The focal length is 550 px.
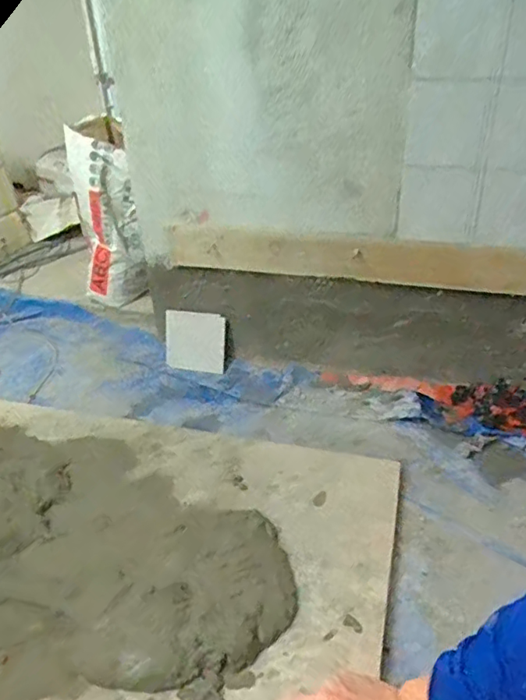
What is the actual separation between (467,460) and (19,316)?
4.571ft

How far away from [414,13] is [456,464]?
0.849m

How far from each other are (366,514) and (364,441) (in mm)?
232

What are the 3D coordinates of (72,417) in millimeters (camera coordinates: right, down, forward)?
(-456, 161, 1307)

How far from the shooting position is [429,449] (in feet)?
3.878

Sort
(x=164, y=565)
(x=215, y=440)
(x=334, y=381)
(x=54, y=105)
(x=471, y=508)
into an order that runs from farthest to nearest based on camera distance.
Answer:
(x=54, y=105), (x=334, y=381), (x=215, y=440), (x=471, y=508), (x=164, y=565)

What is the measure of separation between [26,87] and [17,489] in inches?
67.85

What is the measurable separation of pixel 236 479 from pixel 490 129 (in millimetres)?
799

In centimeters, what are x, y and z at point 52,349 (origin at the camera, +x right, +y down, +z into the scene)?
(-61.8, -0.1, 160.6)

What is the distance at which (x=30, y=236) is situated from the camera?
2.133 meters

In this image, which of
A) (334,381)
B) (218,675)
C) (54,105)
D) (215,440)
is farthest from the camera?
(54,105)

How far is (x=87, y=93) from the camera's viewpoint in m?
2.007

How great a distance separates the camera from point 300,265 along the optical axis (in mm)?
1262

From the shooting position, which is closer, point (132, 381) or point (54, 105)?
point (132, 381)

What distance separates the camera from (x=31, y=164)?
7.418 ft

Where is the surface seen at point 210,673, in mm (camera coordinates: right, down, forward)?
(-74, 458, 773)

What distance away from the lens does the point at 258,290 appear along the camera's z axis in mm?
1352

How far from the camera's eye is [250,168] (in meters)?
1.258

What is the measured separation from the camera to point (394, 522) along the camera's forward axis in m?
1.007

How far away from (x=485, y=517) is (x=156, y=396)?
0.788 meters

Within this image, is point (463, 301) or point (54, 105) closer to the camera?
point (463, 301)

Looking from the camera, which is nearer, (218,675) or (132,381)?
(218,675)

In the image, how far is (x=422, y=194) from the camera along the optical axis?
1073mm
